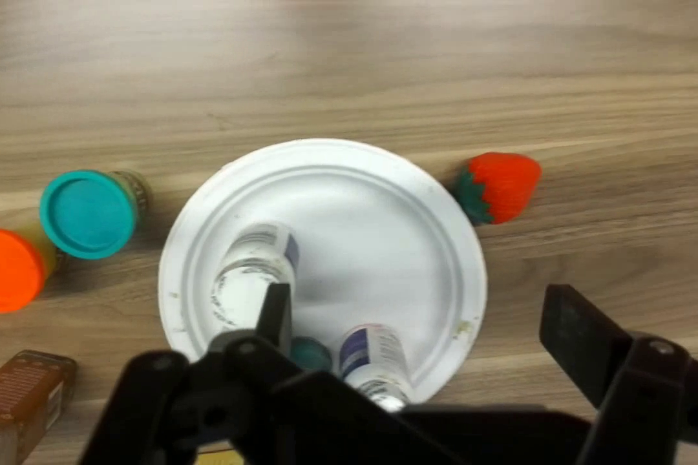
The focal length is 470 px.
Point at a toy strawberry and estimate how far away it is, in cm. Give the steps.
Position in the image: (505, 188)
Edge pixels: (455, 188), (536, 188)
Span in the image = 536 - 455 = 81 px
Actual span ≈ 4.6 cm
Depth = focal length · actual span / span in the image = 470 · 4.6 / 81 = 26.7 cm
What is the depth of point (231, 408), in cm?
11.4
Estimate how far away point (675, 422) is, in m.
0.084
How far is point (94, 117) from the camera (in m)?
0.301
